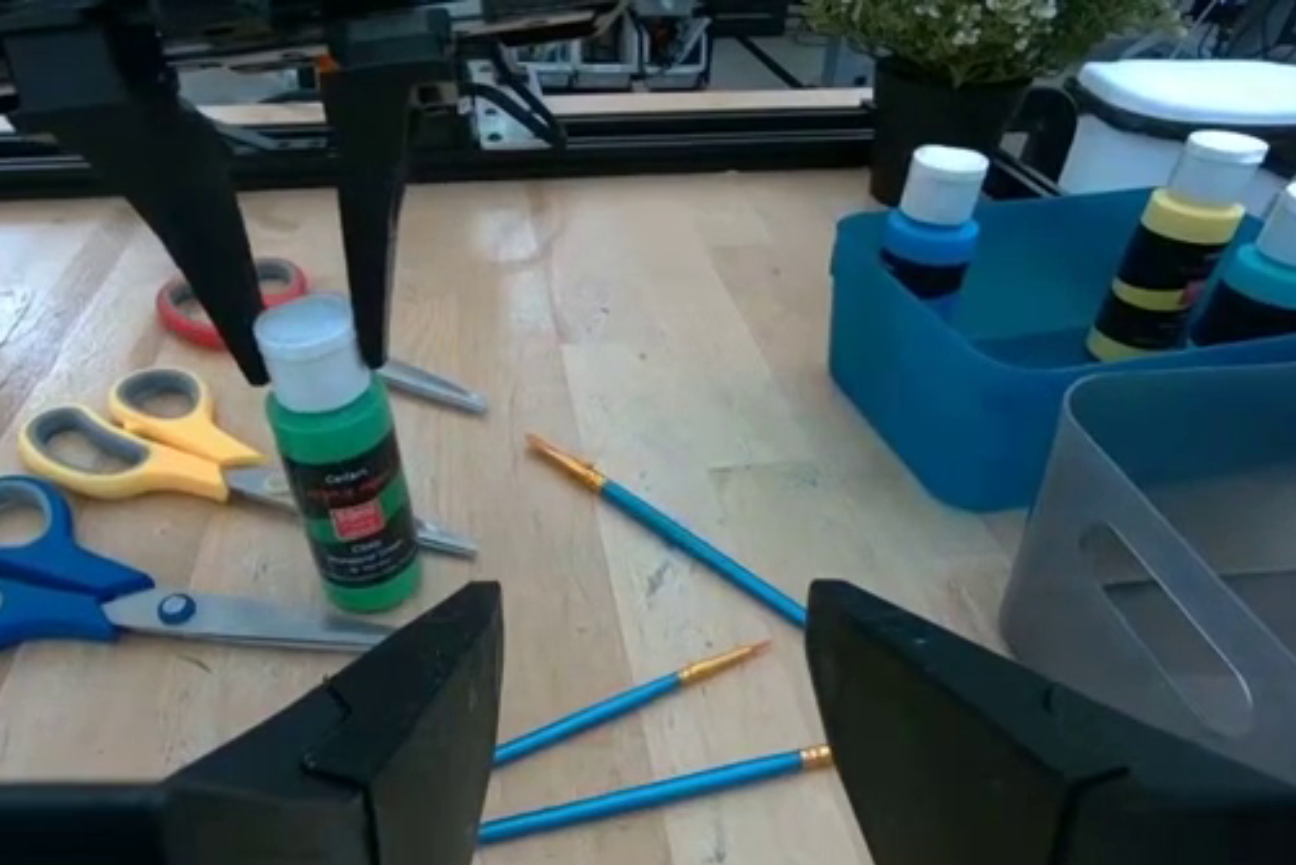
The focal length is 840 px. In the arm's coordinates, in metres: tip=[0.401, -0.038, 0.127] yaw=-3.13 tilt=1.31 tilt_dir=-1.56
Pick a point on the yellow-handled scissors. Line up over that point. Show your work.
Yellow-handled scissors: pixel (156, 432)
Where the gripper would land: below the image
Error right in the image ≈ -0.173 m
Error up in the image ≈ 0.196 m
Image right, in the arm's axes = (cos(yaw), sin(yaw)) = (cos(-3.13), sin(-3.13)) = (-1.000, -0.012)
Image up, in the arm's axes = (-sin(yaw), cos(yaw)) = (0.012, -1.000)
Move = error right * image right + error up * image up = -0.173 * (-1.000, -0.012) + 0.196 * (0.012, -1.000) = (0.175, -0.194) m
Goal = tip + move = (0.401, -0.038) + (0.175, -0.194) = (0.576, -0.232) m
Distance to move = sqrt(0.175^2 + (-0.194)^2) = 0.261 m
Already lined up (within 0.02 m)? 0.261 >= 0.02, so no
